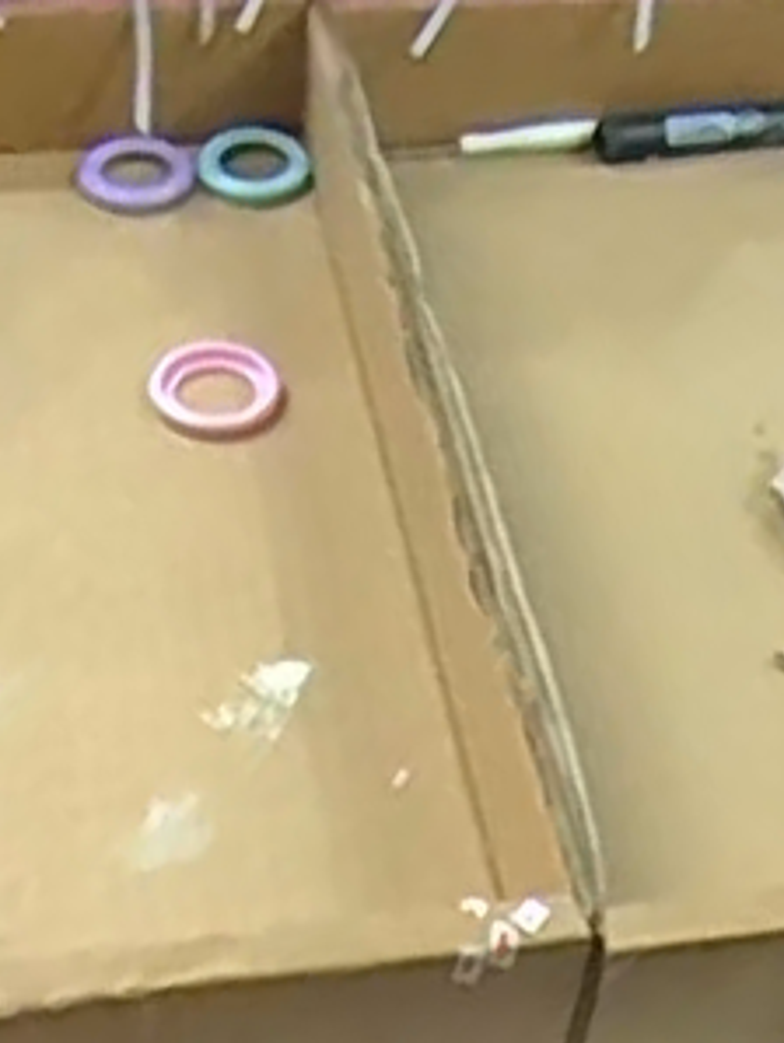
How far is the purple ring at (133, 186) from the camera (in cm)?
66.2
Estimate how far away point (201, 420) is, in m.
0.585
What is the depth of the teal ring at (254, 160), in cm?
66.8
